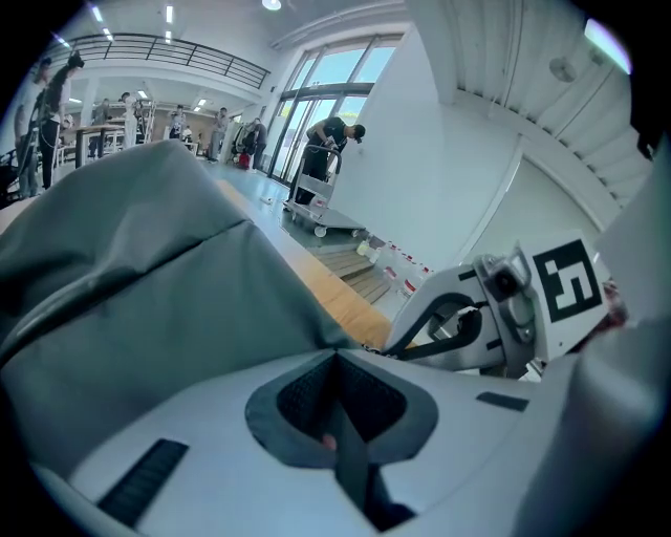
> The spot at pixel (315, 188) is how far from the camera? Round it. Say it as you would aloud.
Five feet
> Could you work out the distance between the spot at pixel (424, 313) and the spot at pixel (373, 197)? Round it. Say it as you would aloud.
Eight feet
> Calculate the distance from the spot at pixel (439, 240) to the spot at pixel (404, 131). Round it. Say it as you would aloud.
Five feet
